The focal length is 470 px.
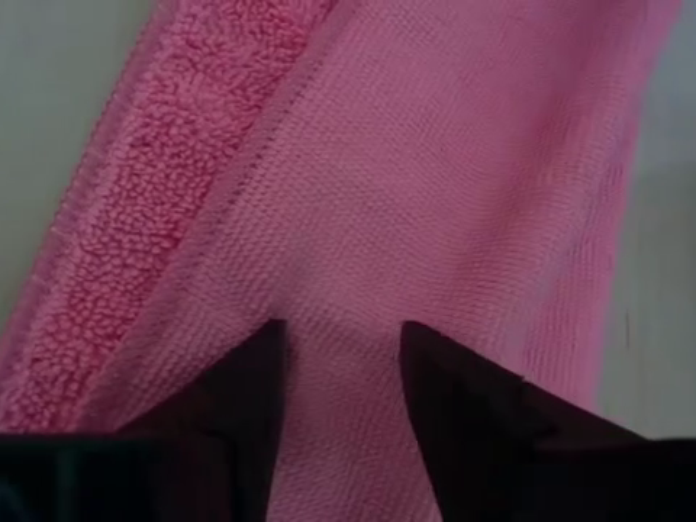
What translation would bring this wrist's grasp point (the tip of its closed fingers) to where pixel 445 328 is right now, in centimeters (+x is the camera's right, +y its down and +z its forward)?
(2.4, -0.3, 0.9)

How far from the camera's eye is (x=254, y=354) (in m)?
0.083

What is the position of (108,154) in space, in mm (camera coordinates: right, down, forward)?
(-46, -20, 86)

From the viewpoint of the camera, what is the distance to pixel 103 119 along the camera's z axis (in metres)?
0.085

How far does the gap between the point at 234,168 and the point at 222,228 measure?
0.013 meters

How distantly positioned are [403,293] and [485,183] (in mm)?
41

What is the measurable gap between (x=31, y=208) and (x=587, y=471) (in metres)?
0.091

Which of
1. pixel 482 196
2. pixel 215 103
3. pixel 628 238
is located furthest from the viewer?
pixel 628 238

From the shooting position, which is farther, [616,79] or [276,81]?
[616,79]

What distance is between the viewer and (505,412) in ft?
0.218

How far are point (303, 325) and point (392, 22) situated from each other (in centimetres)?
7.7

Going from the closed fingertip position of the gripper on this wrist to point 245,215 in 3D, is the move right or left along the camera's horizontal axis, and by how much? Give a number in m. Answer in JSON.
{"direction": "left", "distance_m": 0.021}

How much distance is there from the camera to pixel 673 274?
0.164 metres

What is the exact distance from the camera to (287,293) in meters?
0.100

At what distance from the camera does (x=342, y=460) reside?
0.104 meters

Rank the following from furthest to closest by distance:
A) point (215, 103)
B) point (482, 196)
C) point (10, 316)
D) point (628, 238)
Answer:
1. point (628, 238)
2. point (482, 196)
3. point (215, 103)
4. point (10, 316)

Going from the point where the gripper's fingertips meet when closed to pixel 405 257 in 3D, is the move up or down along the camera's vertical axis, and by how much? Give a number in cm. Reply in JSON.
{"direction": "up", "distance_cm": 2.1}

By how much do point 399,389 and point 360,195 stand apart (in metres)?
0.047

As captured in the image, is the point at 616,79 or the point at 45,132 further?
the point at 616,79

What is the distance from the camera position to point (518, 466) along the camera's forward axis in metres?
0.061

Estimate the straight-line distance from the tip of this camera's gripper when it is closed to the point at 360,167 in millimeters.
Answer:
42

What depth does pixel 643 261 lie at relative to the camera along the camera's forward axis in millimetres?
158

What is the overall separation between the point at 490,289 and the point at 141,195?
0.282 feet

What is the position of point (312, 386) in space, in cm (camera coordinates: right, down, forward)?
(-0.8, 2.8, 10.3)

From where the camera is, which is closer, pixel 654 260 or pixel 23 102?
pixel 23 102

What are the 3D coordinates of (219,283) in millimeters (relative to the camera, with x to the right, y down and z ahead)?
(-26, 5, 93)

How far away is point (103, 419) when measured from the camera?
82mm
